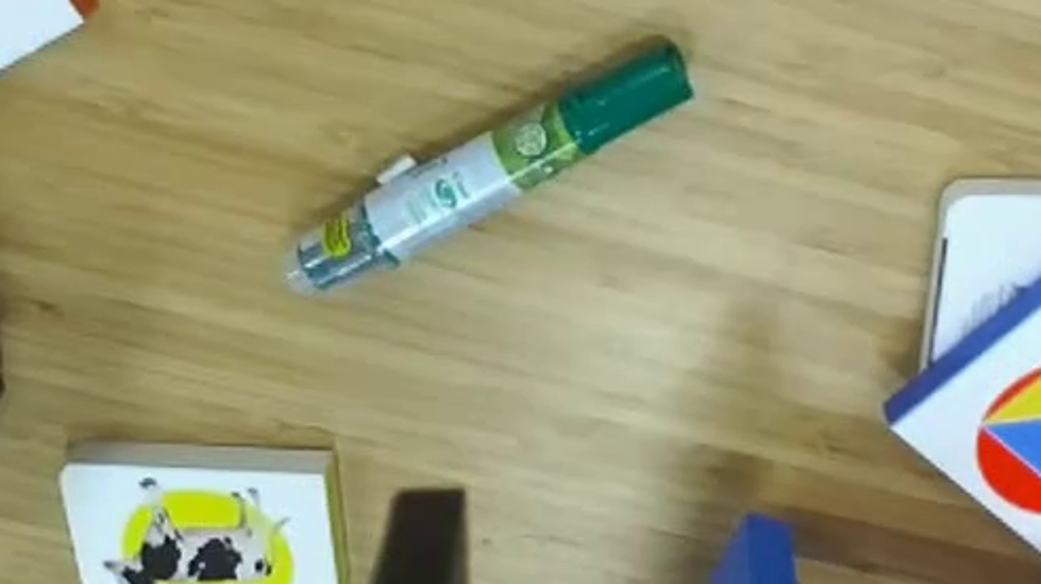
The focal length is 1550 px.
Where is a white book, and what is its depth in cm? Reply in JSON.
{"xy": [210, 527], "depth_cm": 53.3}
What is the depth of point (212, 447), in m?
0.529
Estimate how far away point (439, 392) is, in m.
0.514
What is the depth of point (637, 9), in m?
0.441
